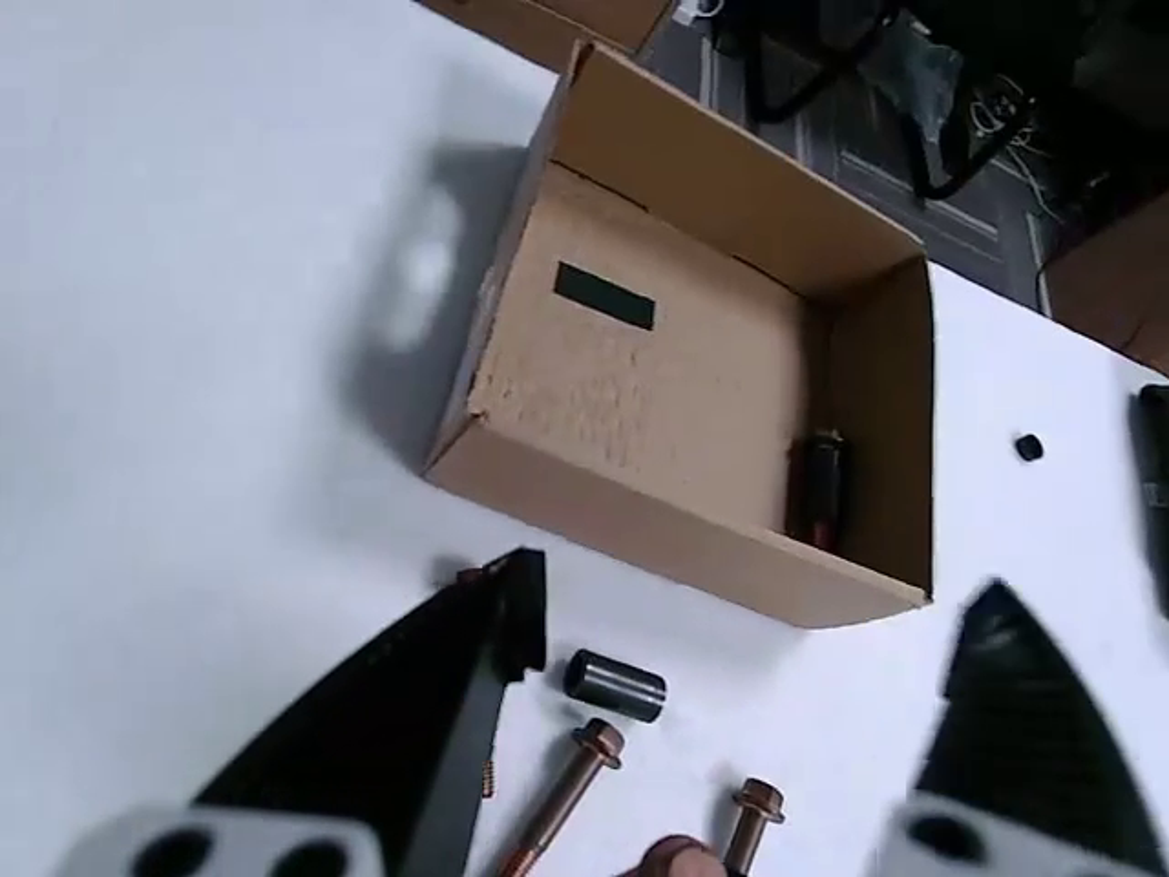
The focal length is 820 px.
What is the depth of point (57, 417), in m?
0.261
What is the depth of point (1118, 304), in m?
1.627
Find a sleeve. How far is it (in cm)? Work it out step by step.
Location: (616, 686)
Edge pixels: (567, 670), (664, 702)
Apparent size = sqrt((664 - 567)^2 + (702 - 670)^2) = 102 px
Real size ≈ 3.7 cm
Depth = focal length * real size / apparent size = 820 * 3.7 / 102 = 29.7 cm
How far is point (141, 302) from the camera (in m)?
0.285
